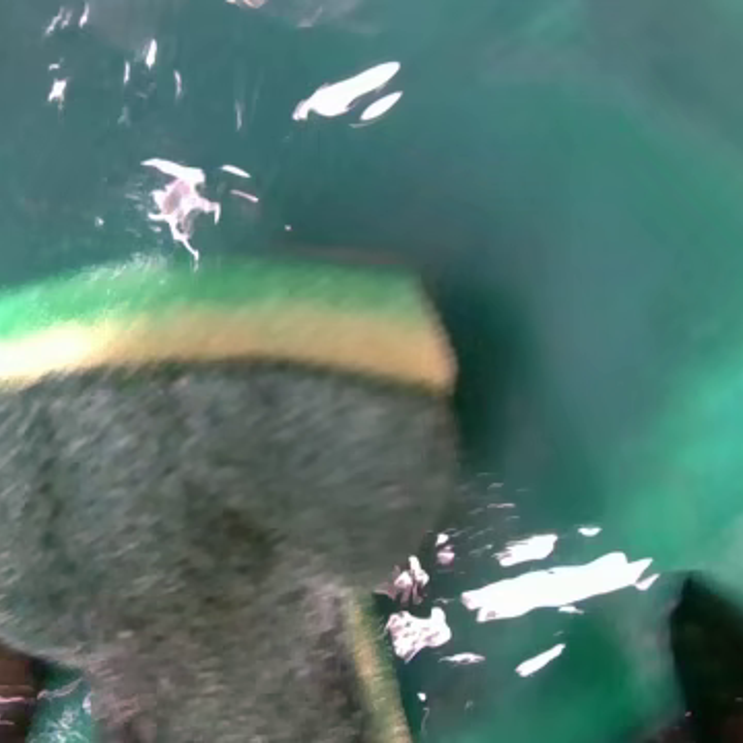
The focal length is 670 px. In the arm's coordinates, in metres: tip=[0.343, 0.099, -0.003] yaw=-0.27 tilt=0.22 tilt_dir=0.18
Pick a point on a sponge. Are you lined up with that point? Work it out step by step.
Sponge: pixel (164, 430)
Spot straight below the gripper: (340, 580)
Offset right in the image ≈ -0.021 m
Offset up in the image ≈ 0.038 m
Image right, in the arm's axes = (cos(yaw), sin(yaw)) = (cos(-0.27), sin(-0.27)) = (0.964, -0.267)
Image up, in the arm's axes = (-sin(yaw), cos(yaw)) = (0.267, 0.964)
Move = offset right × image right + offset up × image up = -0.021 × (0.964, -0.267) + 0.038 × (0.267, 0.964) = (-0.010, 0.042) m
Goal = tip + move = (0.343, 0.099) + (-0.010, 0.042) = (0.333, 0.141) m
Length of the move = √((-0.010)² + 0.042²) = 0.043 m
Lined up (within 0.02 m)? 0.043 ≥ 0.02, so no
